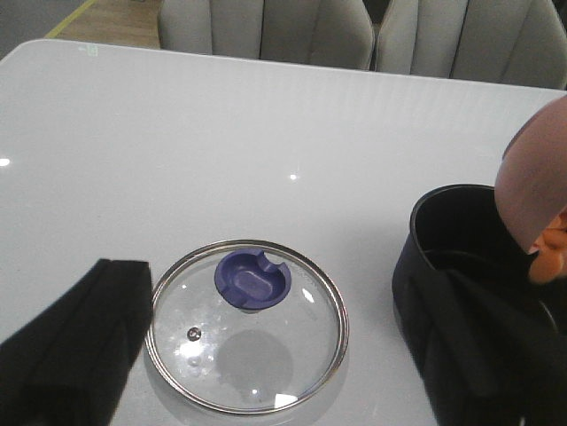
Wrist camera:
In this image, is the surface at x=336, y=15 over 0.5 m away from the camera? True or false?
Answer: true
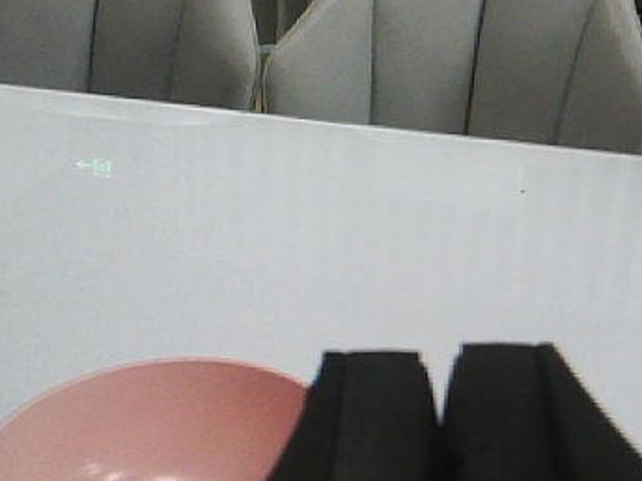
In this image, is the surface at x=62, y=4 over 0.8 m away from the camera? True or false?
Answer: true
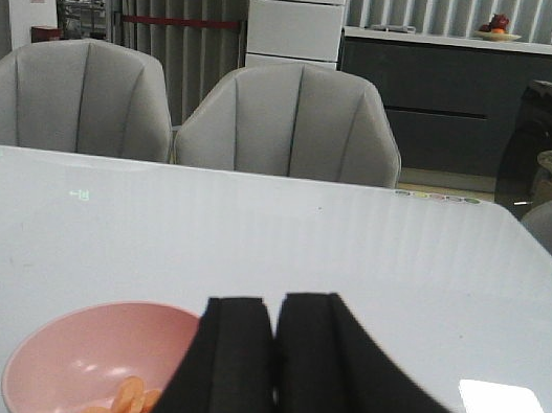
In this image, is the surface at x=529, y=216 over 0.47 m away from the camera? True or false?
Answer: true
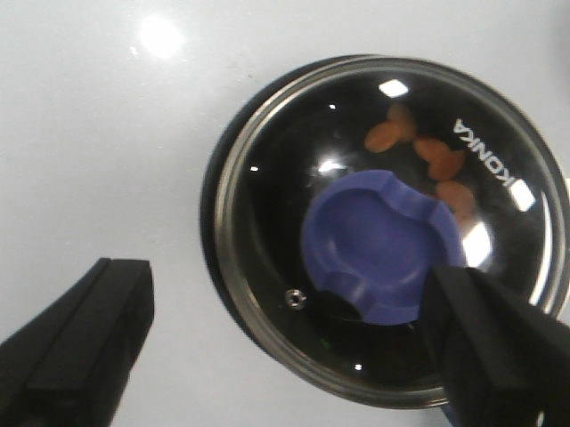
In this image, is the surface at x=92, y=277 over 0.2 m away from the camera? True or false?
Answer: false
